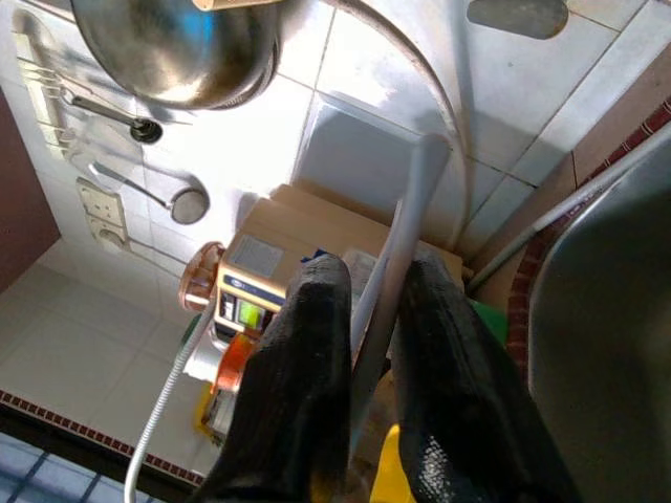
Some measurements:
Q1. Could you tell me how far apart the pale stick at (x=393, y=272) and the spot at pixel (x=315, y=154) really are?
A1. around 0.468 m

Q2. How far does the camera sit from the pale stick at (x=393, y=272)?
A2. around 0.085 m

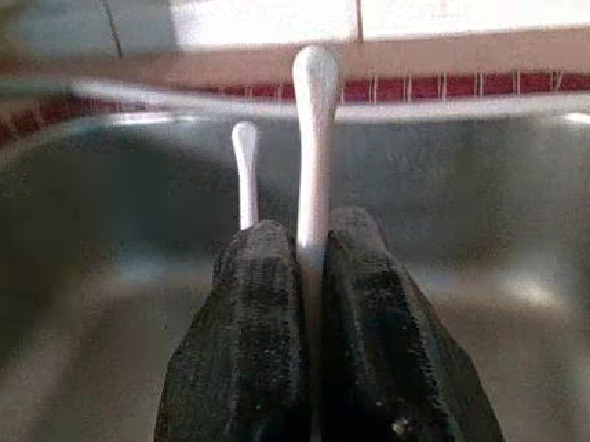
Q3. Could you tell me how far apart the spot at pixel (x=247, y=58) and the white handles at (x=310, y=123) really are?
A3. around 0.302 m

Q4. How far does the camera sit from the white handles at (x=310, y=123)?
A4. around 0.089 m

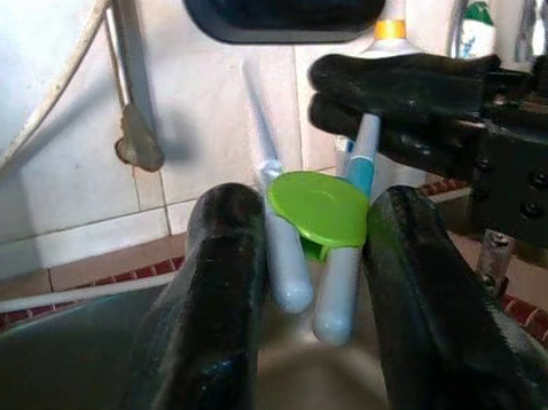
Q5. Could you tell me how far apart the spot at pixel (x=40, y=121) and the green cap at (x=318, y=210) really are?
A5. around 0.388 m

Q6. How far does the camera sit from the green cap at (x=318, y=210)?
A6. around 0.108 m

